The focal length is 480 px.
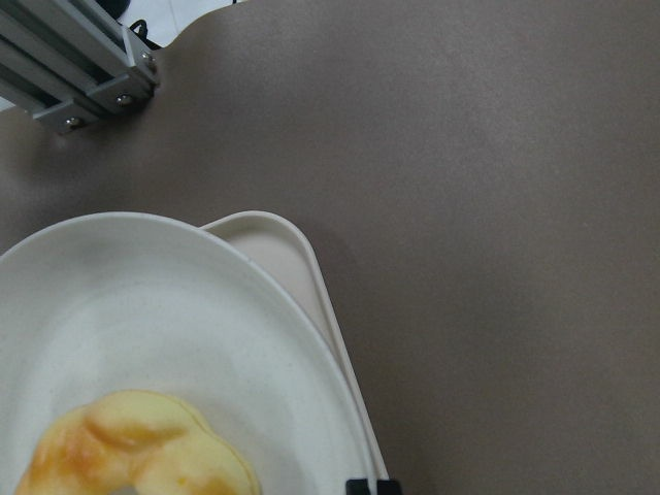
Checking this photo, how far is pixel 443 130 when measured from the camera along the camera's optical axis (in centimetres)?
23.6

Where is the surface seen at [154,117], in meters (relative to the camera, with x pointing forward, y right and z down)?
(0.270, -0.100, -0.073)

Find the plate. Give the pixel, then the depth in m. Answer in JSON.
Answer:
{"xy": [155, 309], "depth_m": 0.200}

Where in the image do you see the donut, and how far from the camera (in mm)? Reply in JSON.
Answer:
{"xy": [133, 455], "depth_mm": 164}

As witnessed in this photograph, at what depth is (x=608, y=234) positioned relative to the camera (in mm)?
213

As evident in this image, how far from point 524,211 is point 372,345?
9.5cm

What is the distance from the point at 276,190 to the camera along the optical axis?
24.8 cm

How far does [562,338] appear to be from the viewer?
21.0cm

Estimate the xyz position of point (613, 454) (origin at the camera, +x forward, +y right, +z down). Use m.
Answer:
(0.198, 0.118, 0.087)

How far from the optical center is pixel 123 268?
0.20 m

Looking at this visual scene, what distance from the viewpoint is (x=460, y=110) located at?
23.6cm

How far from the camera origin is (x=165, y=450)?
0.542ft

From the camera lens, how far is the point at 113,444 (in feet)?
0.54

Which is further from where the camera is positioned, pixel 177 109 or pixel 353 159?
pixel 177 109

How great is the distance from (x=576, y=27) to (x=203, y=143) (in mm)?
198

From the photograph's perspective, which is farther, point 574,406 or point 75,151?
point 75,151

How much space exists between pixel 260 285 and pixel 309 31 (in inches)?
6.04

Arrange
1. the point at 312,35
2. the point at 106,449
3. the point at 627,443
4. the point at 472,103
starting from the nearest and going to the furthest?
1. the point at 106,449
2. the point at 627,443
3. the point at 472,103
4. the point at 312,35

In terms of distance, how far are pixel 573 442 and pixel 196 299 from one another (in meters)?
0.17
